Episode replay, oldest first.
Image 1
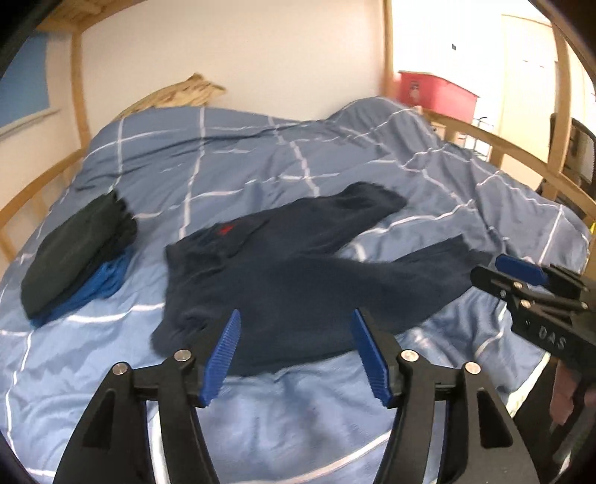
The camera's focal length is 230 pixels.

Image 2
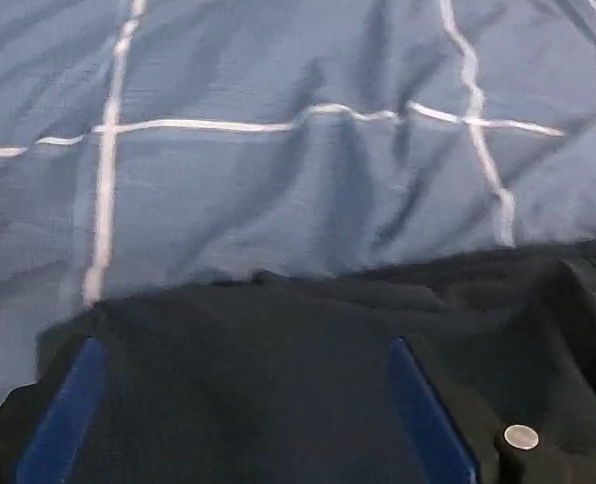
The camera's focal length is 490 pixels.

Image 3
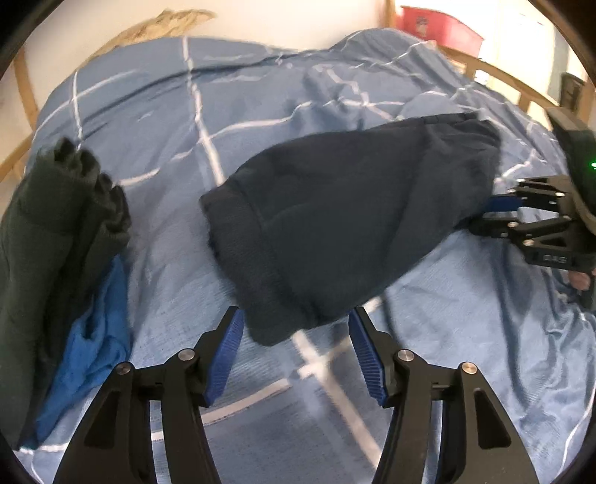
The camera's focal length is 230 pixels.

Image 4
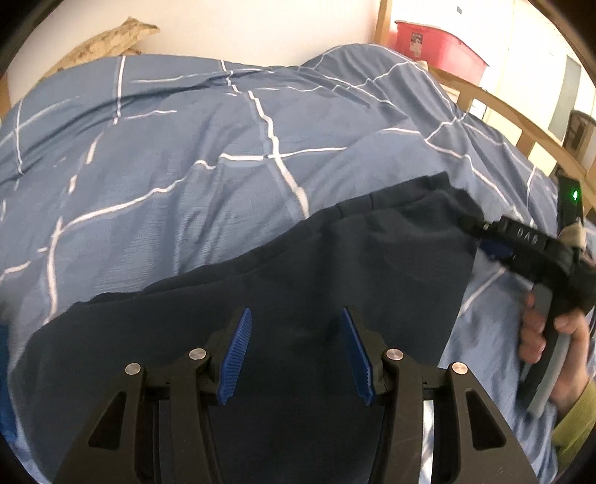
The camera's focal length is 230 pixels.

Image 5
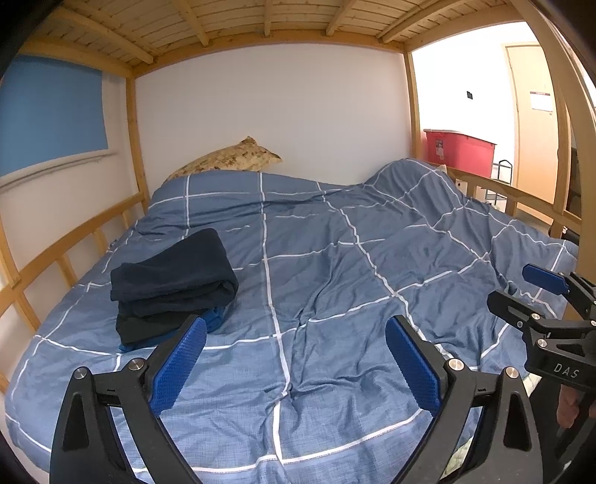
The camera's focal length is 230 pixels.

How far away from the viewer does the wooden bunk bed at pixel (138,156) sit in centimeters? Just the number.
114.9

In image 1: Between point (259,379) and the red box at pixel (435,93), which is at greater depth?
red box at pixel (435,93)

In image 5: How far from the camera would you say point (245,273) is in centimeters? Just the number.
61.4

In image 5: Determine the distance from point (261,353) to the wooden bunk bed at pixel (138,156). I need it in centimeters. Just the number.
148.3

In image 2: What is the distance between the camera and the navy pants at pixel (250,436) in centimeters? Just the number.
21.7

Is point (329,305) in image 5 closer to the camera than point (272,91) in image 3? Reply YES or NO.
NO.

